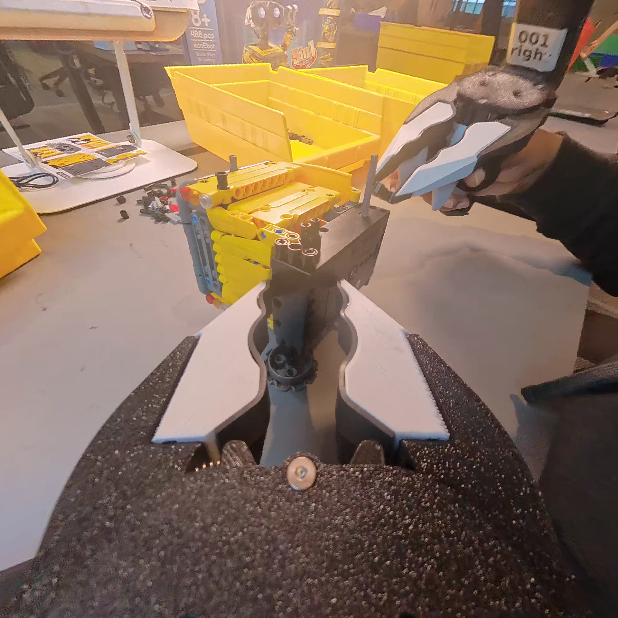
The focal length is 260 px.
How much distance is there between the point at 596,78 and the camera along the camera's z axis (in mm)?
2076

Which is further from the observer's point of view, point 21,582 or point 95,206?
point 95,206

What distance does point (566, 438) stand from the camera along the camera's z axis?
0.173m

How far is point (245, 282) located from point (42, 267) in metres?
0.237

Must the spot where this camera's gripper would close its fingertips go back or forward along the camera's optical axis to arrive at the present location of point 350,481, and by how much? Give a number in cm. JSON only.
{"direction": "back", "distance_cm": 10.2}

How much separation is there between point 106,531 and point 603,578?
0.196 meters

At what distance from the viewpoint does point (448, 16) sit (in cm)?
248.9

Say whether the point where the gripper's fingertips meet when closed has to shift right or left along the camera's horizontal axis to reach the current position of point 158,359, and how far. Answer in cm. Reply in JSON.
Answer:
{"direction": "left", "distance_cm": 11.5}

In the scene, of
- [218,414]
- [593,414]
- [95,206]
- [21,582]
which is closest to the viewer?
[218,414]

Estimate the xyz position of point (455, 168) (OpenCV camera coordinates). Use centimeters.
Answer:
(11.2, -10.7, 19.8)

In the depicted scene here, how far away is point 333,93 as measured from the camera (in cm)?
44.9

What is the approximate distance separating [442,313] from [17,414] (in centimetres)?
33.5

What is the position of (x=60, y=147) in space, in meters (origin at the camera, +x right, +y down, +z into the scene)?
(-0.404, -0.262, 0.422)

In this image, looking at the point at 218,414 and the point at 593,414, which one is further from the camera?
the point at 593,414

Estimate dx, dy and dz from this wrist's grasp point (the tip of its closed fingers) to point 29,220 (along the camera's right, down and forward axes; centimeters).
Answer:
(-24.9, -6.4, 7.8)

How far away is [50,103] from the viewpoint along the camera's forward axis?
245.3 cm

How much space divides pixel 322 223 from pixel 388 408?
0.418 ft

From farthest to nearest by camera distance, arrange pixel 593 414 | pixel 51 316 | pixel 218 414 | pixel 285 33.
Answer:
pixel 285 33 > pixel 51 316 > pixel 593 414 > pixel 218 414

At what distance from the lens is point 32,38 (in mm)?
254

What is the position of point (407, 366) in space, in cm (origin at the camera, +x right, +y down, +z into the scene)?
(3.1, 1.8, 8.2)

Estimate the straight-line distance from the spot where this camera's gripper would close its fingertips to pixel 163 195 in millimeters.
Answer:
310

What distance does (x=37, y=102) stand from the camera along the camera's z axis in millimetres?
2430

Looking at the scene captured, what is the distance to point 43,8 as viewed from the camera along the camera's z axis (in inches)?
9.36

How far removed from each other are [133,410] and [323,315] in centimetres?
10.8

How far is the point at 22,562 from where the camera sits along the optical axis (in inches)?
4.83

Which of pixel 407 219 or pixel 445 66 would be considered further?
pixel 445 66

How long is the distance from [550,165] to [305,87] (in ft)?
1.399
